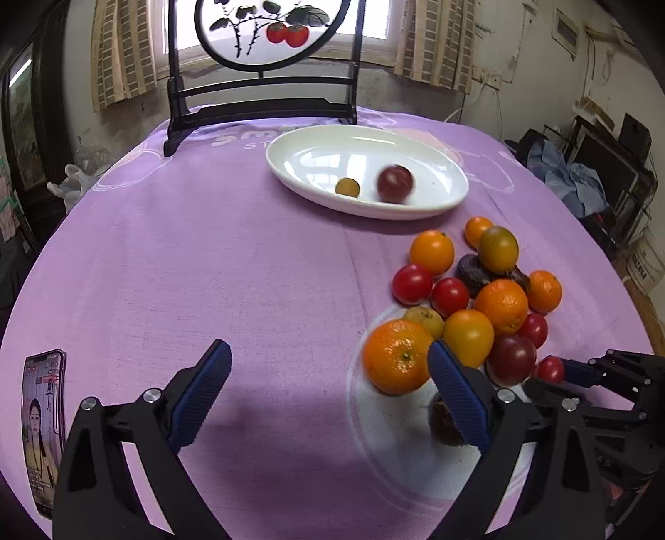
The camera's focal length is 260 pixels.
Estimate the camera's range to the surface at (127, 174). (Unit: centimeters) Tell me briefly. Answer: Somewhere near 29.2 centimetres.
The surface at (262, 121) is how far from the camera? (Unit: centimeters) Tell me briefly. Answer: It's 43.7 centimetres away.
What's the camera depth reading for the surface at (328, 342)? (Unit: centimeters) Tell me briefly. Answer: The camera is 16.2 centimetres from the surface at (328, 342).
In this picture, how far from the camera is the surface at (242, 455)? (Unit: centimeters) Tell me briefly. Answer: Roughly 10.9 centimetres.
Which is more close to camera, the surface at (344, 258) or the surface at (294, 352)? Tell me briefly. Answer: The surface at (294, 352) is in front.
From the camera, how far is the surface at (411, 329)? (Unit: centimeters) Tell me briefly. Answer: It's about 13.3 centimetres away.
